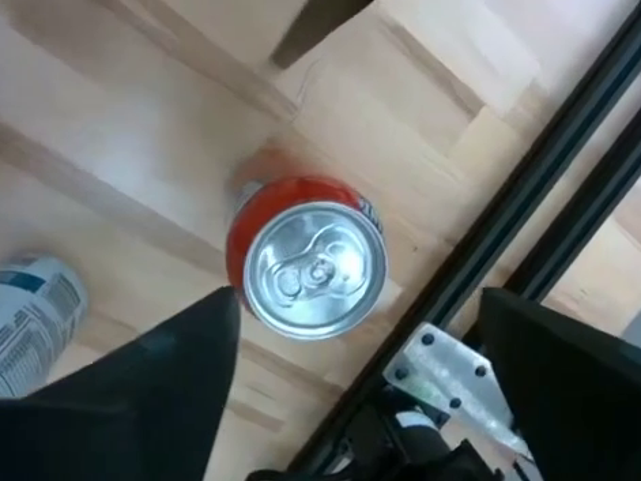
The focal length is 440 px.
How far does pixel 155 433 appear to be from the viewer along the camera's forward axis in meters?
0.065

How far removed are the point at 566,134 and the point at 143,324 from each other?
0.302m

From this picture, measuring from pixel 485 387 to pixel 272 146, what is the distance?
0.227m

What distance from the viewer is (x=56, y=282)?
23.6cm

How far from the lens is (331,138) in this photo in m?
0.272

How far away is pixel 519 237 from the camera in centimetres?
31.1

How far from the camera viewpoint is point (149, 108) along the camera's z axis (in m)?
0.249

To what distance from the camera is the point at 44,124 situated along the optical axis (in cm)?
24.1

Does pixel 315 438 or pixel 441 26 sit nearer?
pixel 441 26

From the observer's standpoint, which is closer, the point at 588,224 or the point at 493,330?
the point at 493,330

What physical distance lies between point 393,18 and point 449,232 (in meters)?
0.142

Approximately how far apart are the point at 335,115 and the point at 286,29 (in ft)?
0.181

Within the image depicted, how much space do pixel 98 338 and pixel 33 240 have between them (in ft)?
0.232

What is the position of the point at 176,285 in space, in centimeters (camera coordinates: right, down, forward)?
(-9.0, 2.8, 28.0)

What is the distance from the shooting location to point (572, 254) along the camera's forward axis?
12.03 inches

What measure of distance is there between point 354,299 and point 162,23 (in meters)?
0.183

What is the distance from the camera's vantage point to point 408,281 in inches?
12.21

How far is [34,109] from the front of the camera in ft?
0.783

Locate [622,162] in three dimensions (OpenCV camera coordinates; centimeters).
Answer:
(20.8, -5.3, 29.7)

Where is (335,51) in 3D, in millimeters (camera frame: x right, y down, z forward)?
(9, -111, 258)

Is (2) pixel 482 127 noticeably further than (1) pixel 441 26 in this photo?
Yes

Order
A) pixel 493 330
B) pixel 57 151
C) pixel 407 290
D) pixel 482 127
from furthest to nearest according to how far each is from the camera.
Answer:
pixel 407 290, pixel 482 127, pixel 57 151, pixel 493 330

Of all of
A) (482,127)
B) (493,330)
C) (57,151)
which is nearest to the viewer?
(493,330)
